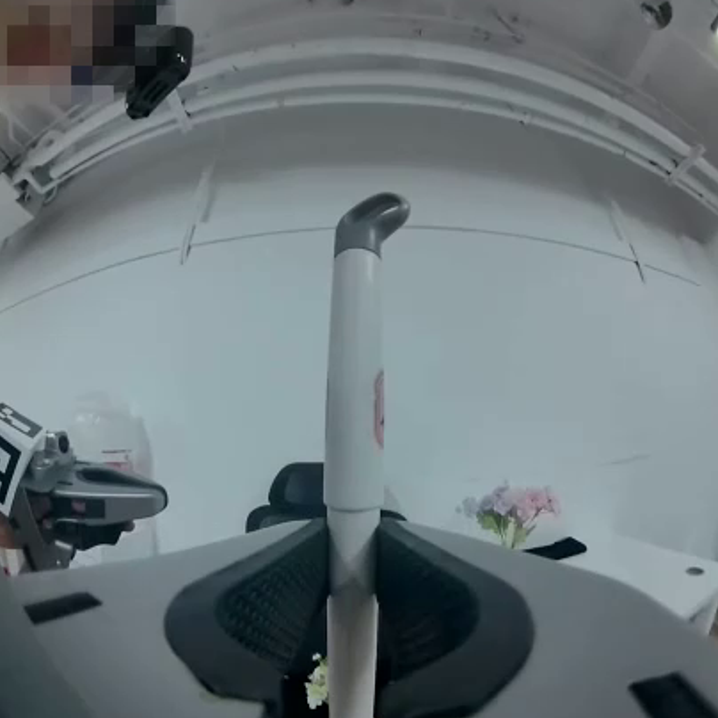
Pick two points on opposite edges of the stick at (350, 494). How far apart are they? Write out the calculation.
Actual size ≈ 2.3 cm
Endpoints: (323, 493), (383, 497)
Size in the image = √((383 - 323)² + (497 - 493)²) = 60 px
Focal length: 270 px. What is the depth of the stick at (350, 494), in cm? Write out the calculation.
Depth = focal length × actual size / size in the image = 270 × 2.3 / 60 = 10.3 cm
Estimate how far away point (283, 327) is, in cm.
100.3
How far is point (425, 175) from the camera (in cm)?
114.9
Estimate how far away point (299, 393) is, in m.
0.960
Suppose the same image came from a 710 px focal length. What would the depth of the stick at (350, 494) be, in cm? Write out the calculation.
Depth = focal length × actual size / size in the image = 710 × 2.3 / 60 = 27.2 cm
